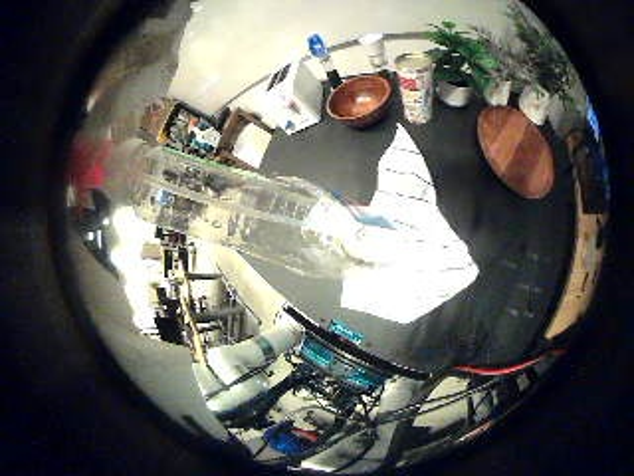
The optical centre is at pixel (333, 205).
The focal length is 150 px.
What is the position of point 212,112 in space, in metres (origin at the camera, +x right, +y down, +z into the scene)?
(-1.409, -1.013, 1.184)

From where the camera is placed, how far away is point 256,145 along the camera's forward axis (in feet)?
3.171

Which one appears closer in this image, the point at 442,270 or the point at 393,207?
the point at 442,270

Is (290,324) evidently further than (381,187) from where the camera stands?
Yes

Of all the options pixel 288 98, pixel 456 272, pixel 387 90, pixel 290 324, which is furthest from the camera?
pixel 290 324

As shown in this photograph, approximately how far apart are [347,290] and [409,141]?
38.1cm

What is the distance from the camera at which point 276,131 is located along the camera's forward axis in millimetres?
651

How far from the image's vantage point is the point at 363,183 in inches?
15.23

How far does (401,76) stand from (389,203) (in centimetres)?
28.1

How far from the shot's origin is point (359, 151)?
1.360 ft

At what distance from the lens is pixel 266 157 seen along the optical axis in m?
0.628

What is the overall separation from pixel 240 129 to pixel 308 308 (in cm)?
136.9

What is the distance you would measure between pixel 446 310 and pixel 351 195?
1.187 feet

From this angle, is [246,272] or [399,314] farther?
[246,272]

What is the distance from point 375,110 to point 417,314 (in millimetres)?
468

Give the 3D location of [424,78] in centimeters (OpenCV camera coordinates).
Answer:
(17.7, -24.9, 21.4)

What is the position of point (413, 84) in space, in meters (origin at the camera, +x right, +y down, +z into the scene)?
(0.159, -0.247, 0.238)

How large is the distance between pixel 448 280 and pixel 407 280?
8.3 cm

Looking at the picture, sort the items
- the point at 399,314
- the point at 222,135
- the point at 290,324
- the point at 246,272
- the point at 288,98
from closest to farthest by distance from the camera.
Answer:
the point at 399,314, the point at 288,98, the point at 290,324, the point at 222,135, the point at 246,272

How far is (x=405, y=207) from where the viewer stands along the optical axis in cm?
29.0

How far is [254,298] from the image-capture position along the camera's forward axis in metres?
1.525

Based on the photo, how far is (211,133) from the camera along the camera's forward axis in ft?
2.780

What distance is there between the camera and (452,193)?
28.1 centimetres
